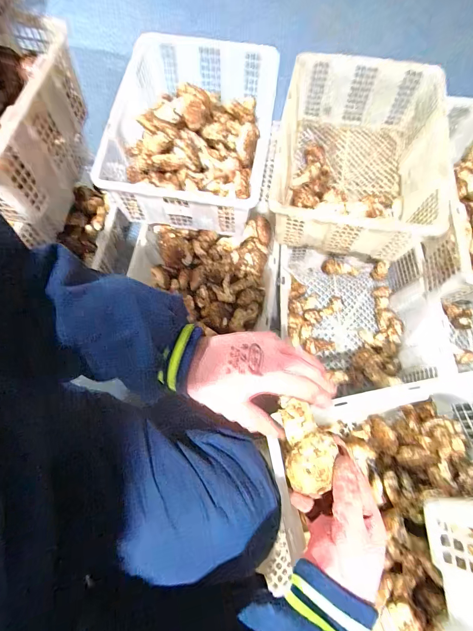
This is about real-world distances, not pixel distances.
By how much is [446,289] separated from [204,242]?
58.1cm

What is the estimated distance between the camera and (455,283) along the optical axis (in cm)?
66.4

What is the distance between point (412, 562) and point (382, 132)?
0.980 m

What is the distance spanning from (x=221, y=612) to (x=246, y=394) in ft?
0.805

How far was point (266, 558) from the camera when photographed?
0.372m

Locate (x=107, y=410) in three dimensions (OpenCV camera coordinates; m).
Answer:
(-0.170, 0.125, 0.421)

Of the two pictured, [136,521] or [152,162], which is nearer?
[136,521]

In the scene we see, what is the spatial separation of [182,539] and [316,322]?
2.062ft

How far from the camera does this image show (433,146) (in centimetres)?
76.5

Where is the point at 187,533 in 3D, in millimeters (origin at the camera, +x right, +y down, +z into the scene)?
(-54, 241, 354)

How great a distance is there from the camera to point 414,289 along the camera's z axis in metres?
0.806

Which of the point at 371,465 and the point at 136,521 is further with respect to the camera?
the point at 371,465

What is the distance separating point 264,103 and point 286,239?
40.1cm

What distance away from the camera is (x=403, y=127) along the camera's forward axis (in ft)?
2.861

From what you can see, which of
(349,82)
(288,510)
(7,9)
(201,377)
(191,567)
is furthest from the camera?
(349,82)

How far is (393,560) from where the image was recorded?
481 millimetres

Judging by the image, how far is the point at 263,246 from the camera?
86.3 centimetres

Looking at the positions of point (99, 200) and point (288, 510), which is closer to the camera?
point (288, 510)

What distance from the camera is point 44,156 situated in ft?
2.030

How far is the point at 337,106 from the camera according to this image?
0.872 metres

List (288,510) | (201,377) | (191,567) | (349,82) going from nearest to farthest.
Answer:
1. (201,377)
2. (191,567)
3. (288,510)
4. (349,82)

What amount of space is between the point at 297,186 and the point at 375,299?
37.8cm

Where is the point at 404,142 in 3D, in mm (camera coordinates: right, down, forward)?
(462, -476, 881)
